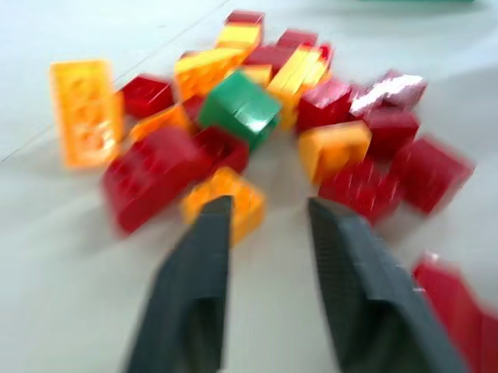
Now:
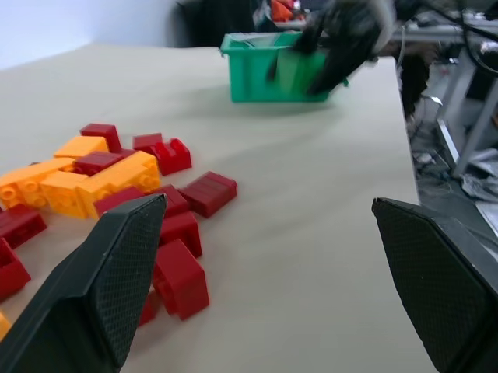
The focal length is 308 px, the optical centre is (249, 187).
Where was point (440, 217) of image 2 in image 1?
on the gripper
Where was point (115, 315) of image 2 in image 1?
on the gripper
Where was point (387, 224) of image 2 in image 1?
on the gripper
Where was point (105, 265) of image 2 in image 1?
on the gripper
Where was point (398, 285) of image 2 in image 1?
on the gripper
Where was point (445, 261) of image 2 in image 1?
on the gripper
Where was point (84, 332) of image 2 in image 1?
on the gripper
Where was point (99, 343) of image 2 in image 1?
on the gripper
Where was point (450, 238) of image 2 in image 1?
on the gripper
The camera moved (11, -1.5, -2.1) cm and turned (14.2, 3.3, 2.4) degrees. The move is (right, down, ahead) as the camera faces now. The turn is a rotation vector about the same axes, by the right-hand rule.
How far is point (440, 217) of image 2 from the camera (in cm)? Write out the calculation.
Same point in image 1: it moves with the camera, so can't triangulate
Depth ≈ 7.6 cm
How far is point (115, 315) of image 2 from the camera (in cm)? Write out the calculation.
Same point in image 1: it moves with the camera, so can't triangulate
Depth ≈ 6.5 cm
